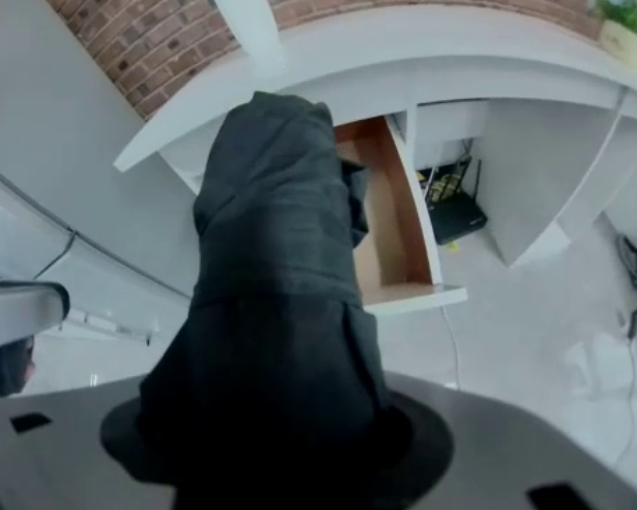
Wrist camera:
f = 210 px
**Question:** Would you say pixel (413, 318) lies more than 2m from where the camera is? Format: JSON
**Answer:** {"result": false}

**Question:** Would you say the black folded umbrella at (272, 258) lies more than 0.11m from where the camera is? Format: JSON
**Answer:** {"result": false}

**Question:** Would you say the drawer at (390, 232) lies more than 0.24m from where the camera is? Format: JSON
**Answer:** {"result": true}

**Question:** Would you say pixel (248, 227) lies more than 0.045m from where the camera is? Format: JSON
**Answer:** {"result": true}

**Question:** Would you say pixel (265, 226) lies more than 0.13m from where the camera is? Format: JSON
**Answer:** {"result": false}

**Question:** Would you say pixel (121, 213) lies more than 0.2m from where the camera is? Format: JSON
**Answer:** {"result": true}

